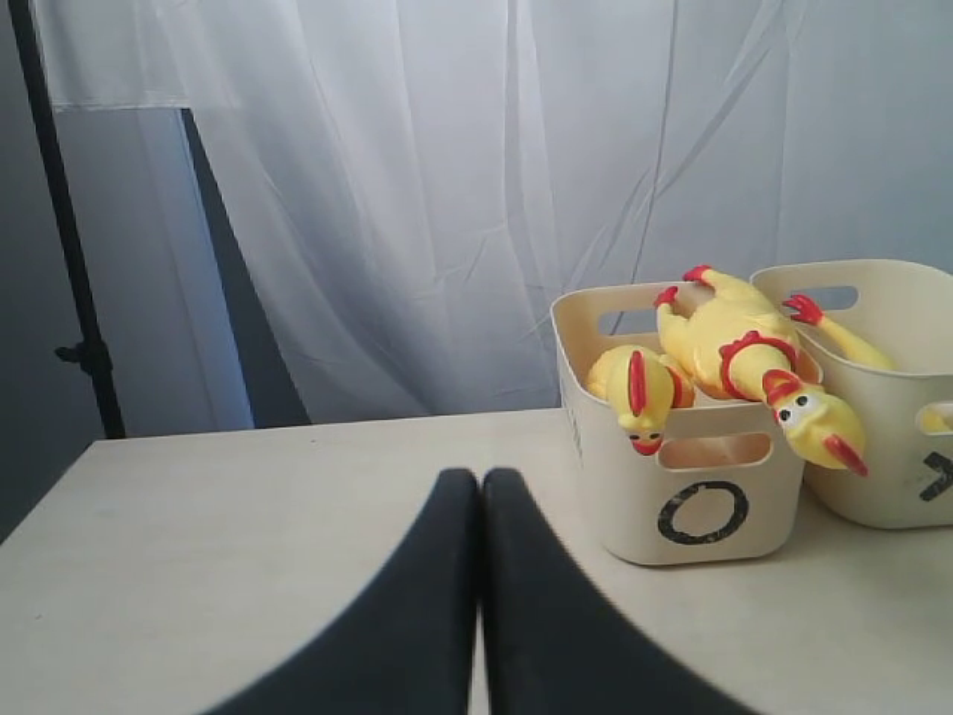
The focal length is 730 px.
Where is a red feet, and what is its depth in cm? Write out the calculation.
Pixel: (809, 313)
Endpoints: (791, 298), (817, 324)
Size in pixels = sqrt((817 - 791)**2 + (324 - 298)**2) = 37 px
Physical size ~ 3.4 cm
Distance from the camera = focal length * physical size / size in pixels = 730 * 3.4 / 37 = 67.1 cm
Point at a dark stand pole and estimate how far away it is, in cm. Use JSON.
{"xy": [91, 353], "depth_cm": 88.8}
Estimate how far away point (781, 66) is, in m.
0.791
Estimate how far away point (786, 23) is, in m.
0.771
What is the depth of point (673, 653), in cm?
49.3
